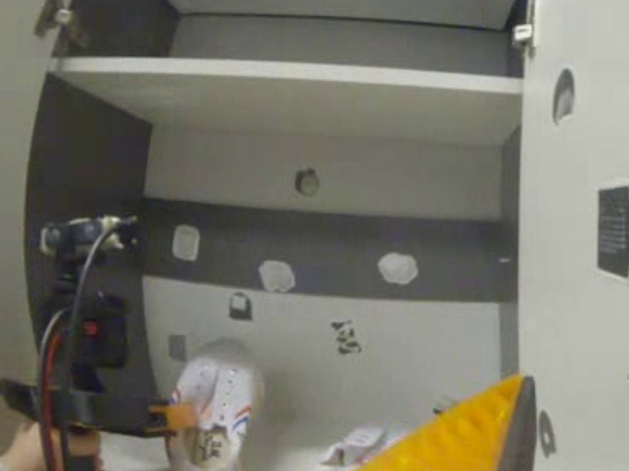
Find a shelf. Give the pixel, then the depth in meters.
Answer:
(281,93), 0.530 meters

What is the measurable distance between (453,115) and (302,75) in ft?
0.59

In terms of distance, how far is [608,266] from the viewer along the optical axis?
0.620 ft

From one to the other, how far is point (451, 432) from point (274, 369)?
0.68 m

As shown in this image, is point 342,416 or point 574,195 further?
point 342,416

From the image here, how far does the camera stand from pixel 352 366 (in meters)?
0.73

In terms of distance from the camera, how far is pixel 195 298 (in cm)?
78.4

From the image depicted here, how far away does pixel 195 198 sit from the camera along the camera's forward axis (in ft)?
2.55

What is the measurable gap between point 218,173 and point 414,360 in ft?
1.33

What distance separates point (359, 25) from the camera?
2.334 feet

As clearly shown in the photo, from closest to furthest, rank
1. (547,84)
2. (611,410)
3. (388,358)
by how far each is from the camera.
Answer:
(611,410) < (547,84) < (388,358)

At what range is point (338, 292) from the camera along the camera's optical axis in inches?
29.07

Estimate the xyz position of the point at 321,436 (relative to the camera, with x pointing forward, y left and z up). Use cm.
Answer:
(72.1, 2.2, -32.4)

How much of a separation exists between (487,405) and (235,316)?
2.203 feet

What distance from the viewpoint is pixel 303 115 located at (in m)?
0.62

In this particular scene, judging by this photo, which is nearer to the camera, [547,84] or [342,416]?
[547,84]

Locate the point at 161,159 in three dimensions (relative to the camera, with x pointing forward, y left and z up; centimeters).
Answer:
(79.0, 25.0, 11.6)

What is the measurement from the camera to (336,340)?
74.1 centimetres
